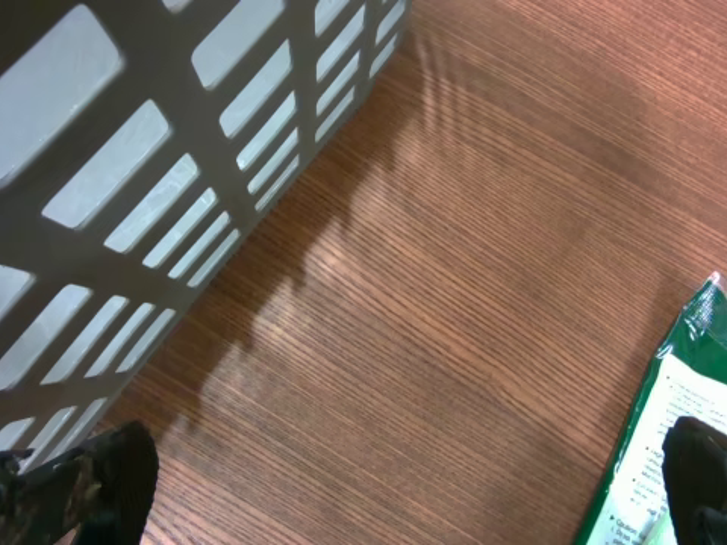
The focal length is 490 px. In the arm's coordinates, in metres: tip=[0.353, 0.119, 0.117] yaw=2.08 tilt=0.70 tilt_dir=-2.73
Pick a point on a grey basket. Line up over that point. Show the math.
Grey basket: pixel (141, 159)
Going straight down, the gripper lands at: (386, 418)
Offset right in the picture ~ -0.054 m
Offset up in the picture ~ 0.054 m
Picture right, in the arm's axes = (cos(yaw), sin(yaw)) = (cos(2.08), sin(2.08)) = (-0.487, 0.873)
Picture up, in the arm's axes = (-sin(yaw), cos(yaw)) = (-0.873, -0.487)
Move = offset right * picture right + offset up * picture up = -0.054 * (-0.487, 0.873) + 0.054 * (-0.873, -0.487) = (-0.021, -0.073) m
Goal = tip + move = (0.353, 0.119) + (-0.021, -0.073) = (0.332, 0.046) m
Length of the move = sqrt((-0.021)**2 + (-0.073)**2) = 0.076 m
Already lined up (within 0.02 m)? 0.076 >= 0.02, so no
